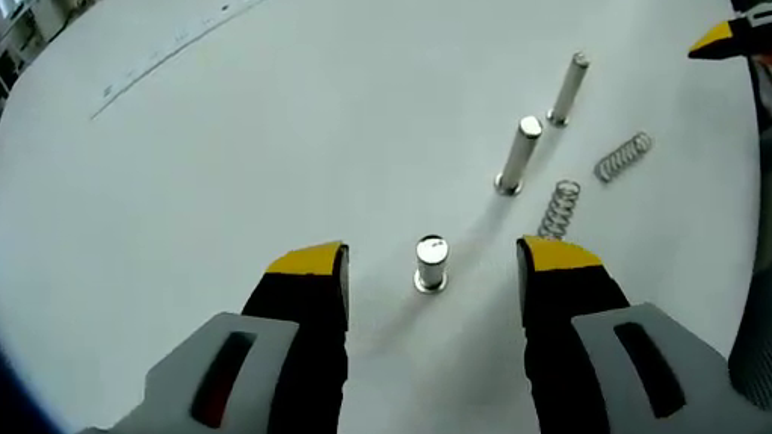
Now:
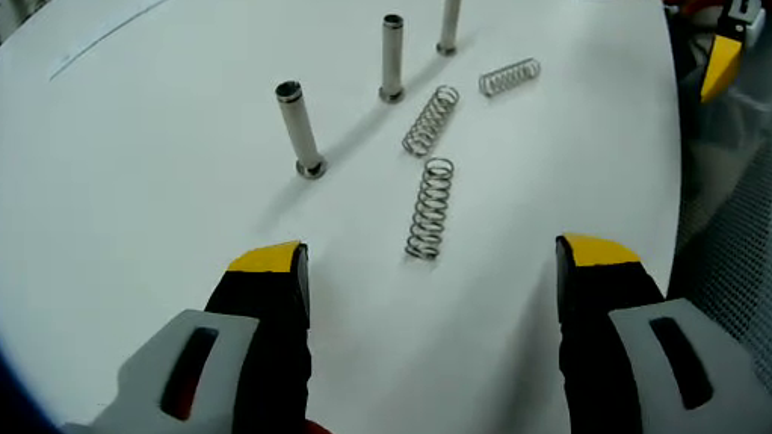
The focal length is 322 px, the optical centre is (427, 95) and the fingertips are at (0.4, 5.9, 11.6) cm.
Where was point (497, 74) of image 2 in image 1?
[612, 155]
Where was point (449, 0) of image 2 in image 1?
[572, 77]
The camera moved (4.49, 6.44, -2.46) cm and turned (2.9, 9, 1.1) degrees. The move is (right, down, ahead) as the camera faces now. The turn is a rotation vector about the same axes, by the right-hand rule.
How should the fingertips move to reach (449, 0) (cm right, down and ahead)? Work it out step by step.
Same point in image 1: (572, 77)
Lens distortion: small
Corrected for the turn = (572, 77) rotated by (-2.9, -9, -1.1) degrees = (514, 92)
Parallax in y = 92 − 0 = 92 px
Pixels from centre = 92 − 95 = -3 px
Depth = (focal length × move down − pixels from centre × move ahead) / parallax = (322 × 6.44 − (-3) × (-2.46)) / 92 = (2073.68 − 7.38) / 92 = 2066.3 / 92 = 22.5 cm
Right of the camera ≈ 1.6 cm
Down from the camera ≈ -6.8 cm
From the fingertips = (right, down, depth) − fingertips = (1.6, -6.8, 22.5) − (0.4, 5.9, 11.6) = (1.2, -12.7, 10.9) cm
Is that point where the fingertips would close? no
